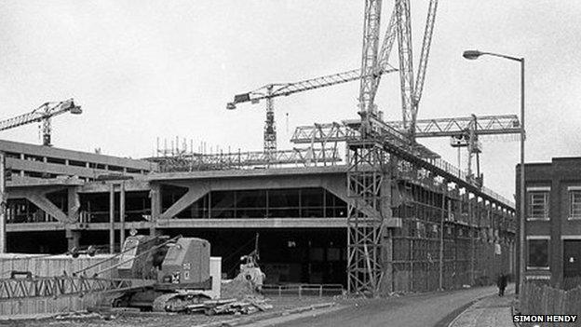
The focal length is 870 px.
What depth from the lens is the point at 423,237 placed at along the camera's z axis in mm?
77125

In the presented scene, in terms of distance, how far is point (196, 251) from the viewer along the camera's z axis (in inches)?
1734

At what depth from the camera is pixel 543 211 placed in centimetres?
5988

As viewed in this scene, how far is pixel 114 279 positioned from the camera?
40406mm

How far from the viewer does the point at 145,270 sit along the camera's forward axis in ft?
140

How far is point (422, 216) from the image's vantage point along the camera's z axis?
78.3 meters

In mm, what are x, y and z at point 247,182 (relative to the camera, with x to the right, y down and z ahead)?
(-3810, 1639, 76812)

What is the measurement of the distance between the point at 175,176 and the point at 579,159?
35678 millimetres

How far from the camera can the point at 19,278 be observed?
35.8 metres

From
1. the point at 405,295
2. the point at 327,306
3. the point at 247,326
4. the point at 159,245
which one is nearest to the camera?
the point at 247,326

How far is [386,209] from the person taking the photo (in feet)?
227

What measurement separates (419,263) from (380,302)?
20428 mm

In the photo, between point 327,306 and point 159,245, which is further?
point 327,306

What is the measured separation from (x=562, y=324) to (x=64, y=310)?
85.6ft

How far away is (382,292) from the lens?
218 ft

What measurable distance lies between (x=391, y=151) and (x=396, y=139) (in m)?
3.32

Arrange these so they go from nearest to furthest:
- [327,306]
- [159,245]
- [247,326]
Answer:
[247,326] < [159,245] < [327,306]

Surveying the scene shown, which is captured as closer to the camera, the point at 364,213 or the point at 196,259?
the point at 196,259

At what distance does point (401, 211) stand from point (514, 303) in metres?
27.0

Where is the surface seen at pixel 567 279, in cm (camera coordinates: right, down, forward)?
(1769, 737, 5575)

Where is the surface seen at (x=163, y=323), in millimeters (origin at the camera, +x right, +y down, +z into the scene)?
(-5251, 6617, 36062)

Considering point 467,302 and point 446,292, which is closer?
point 467,302

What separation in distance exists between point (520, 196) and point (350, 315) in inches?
399
